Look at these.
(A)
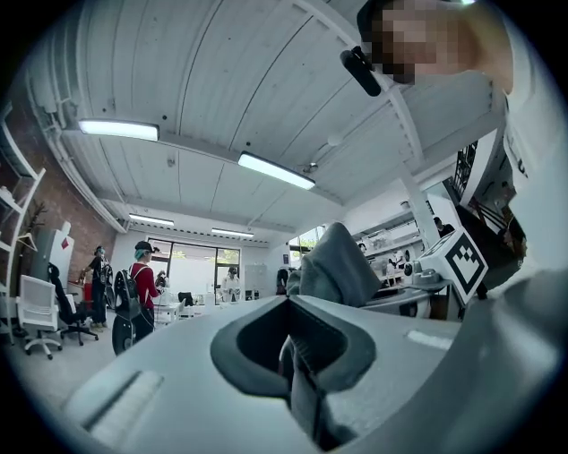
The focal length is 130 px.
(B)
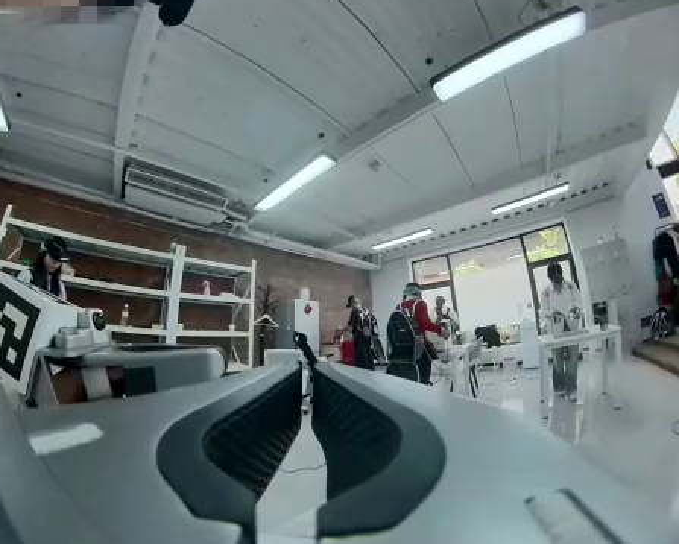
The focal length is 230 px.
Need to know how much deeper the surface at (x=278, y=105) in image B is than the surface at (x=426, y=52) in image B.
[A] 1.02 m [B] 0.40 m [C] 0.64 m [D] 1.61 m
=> B
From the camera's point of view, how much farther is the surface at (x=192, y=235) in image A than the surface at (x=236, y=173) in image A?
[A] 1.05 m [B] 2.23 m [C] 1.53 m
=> B
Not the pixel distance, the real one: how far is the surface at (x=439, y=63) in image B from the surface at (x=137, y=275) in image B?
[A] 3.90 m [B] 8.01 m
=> A
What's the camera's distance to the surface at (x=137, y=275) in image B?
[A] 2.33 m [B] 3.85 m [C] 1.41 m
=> A
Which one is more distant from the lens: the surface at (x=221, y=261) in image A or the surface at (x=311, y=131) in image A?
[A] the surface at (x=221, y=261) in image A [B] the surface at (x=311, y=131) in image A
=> A
